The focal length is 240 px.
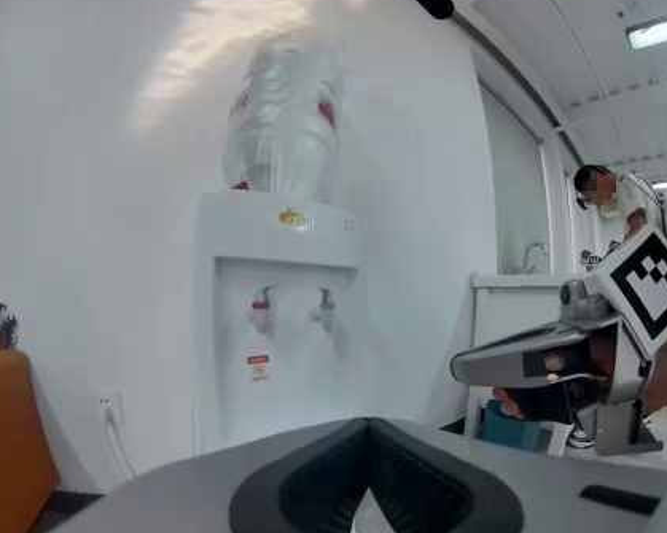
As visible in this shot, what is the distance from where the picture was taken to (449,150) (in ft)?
3.283

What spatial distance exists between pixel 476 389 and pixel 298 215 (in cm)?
106.5

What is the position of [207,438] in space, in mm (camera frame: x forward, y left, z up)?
(292, 200, -252)

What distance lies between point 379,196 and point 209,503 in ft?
2.800

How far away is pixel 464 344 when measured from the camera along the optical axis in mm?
939

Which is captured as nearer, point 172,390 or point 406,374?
point 172,390

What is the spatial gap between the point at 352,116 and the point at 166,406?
3.478 feet

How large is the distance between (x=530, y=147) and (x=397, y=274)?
2.348 metres

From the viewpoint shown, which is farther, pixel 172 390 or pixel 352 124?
pixel 352 124

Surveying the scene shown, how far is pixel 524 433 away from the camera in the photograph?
20.96 inches

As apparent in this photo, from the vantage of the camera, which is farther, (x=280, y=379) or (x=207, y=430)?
(x=280, y=379)

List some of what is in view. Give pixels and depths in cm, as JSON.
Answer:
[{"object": "dispenser", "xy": [280, 331], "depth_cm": 39.5}]

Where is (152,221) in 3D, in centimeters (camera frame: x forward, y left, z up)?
(54.6, 45.8, 12.3)

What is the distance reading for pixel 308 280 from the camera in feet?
1.397

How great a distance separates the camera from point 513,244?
4.687 feet

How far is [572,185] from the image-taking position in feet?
7.281

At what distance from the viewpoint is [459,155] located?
3.373 feet

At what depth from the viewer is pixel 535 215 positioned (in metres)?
1.676
